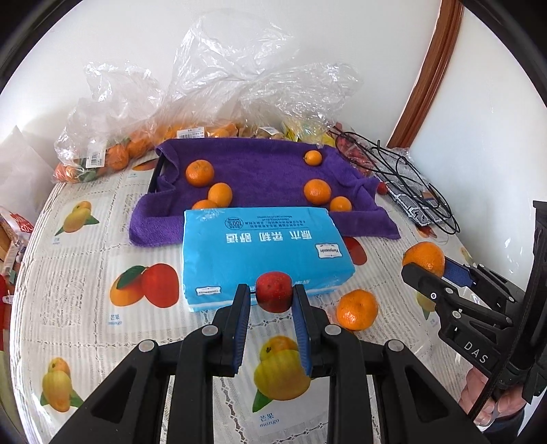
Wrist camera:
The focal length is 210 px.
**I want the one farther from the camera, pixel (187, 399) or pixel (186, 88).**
Pixel (186, 88) is further.

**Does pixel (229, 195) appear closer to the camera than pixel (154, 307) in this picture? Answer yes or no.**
no

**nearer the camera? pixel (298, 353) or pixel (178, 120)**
Pixel (298, 353) is the nearer one.

